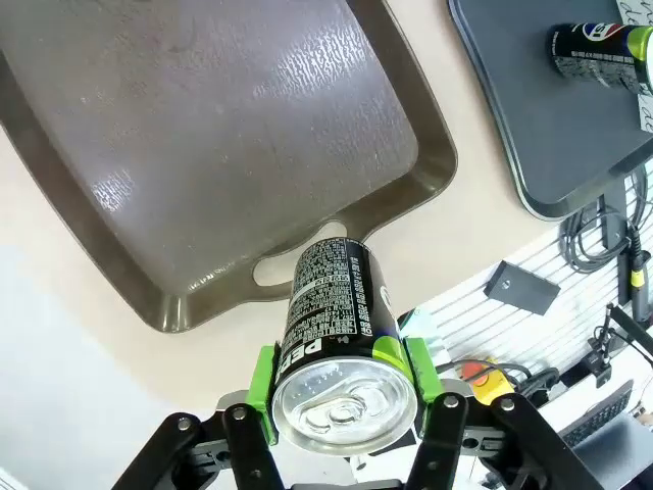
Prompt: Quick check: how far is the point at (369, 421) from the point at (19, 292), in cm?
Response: It's about 38.1 cm.

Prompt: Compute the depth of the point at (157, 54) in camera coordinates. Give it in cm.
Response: Approximately 22.0 cm.

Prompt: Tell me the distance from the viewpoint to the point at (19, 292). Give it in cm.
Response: Somewhere near 29.1 cm.

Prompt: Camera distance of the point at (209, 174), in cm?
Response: Looks like 26.7 cm.

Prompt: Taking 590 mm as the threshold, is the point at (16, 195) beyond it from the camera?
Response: nope

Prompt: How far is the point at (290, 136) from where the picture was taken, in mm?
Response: Roughly 261 mm from the viewpoint.

